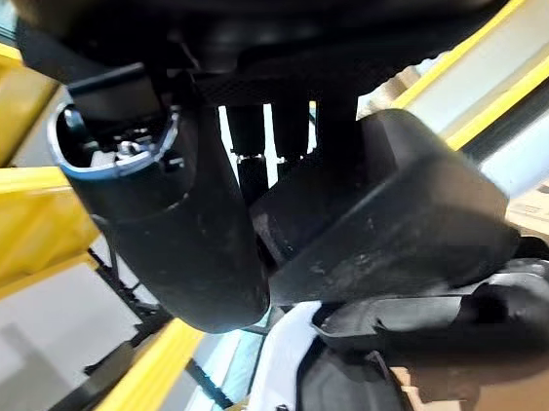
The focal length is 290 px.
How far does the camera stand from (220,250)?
0.070 meters

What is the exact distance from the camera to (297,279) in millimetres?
97

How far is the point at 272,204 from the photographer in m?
0.099

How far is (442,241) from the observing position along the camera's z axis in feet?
0.341

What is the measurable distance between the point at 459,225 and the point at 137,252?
10.2 centimetres

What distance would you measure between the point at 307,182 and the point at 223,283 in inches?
1.66

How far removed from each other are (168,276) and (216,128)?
37 mm

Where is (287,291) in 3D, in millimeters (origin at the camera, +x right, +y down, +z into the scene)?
(4, 30, 101)

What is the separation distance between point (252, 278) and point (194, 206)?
0.111ft

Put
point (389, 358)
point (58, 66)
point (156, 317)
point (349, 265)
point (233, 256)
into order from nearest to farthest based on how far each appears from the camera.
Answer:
point (58, 66) → point (233, 256) → point (349, 265) → point (389, 358) → point (156, 317)

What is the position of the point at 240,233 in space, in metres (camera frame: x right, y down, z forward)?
(-0.009, 0.007, 0.074)

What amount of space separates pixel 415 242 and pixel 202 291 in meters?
0.069

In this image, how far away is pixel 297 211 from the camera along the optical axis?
0.309 ft

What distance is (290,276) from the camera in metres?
0.095

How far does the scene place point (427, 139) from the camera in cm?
9.1

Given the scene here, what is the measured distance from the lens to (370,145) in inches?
3.59

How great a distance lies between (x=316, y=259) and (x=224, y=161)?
1.75 inches

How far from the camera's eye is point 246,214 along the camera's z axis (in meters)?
0.077

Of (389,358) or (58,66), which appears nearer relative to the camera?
(58,66)

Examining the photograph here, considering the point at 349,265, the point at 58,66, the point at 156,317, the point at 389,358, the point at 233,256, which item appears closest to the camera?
the point at 58,66

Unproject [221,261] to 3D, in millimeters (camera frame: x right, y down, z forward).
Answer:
(-13, 14, 72)

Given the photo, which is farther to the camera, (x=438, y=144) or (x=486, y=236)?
(x=486, y=236)
